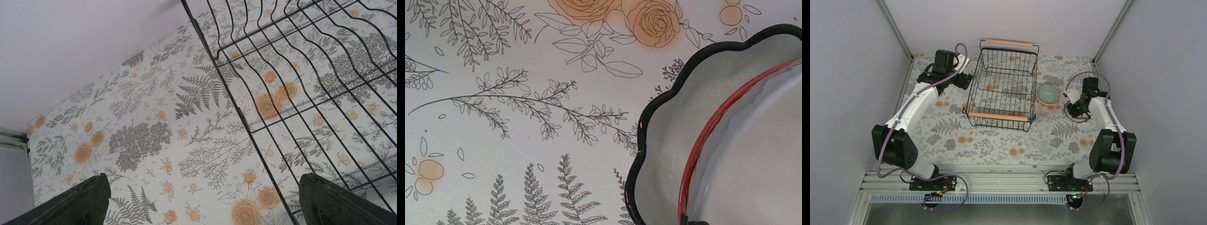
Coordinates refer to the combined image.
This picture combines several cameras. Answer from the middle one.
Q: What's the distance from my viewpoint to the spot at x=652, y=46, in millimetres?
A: roughly 182mm
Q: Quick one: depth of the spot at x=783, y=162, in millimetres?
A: roughly 145mm
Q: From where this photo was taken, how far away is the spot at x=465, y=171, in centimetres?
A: roughly 19.2cm
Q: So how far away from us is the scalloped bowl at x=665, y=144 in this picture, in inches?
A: roughly 6.2in
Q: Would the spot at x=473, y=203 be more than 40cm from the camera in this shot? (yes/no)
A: no
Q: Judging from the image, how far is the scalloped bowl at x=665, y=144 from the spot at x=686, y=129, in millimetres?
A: roughly 14mm
